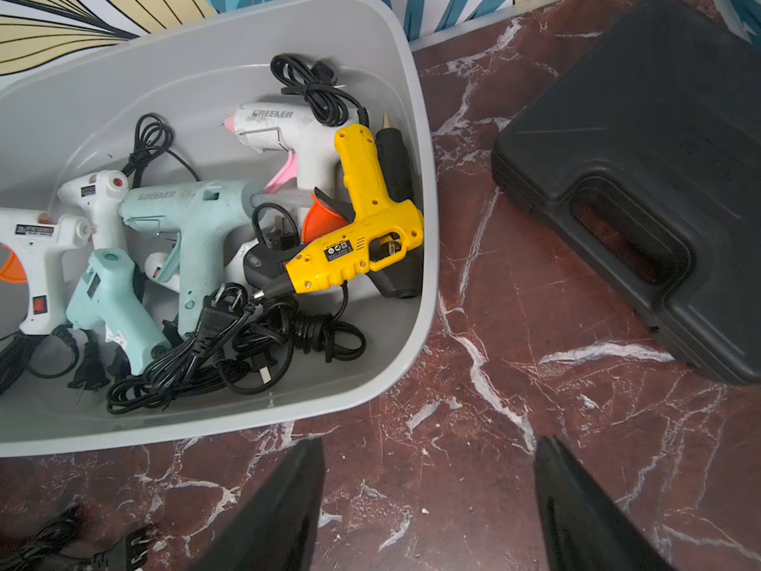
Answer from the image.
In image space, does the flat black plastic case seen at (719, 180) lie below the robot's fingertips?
no
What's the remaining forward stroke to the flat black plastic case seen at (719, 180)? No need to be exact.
7 in
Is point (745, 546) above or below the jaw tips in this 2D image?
below
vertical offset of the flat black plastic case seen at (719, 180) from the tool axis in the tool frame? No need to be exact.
up by 1 in
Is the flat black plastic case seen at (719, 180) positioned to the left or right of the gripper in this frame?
right
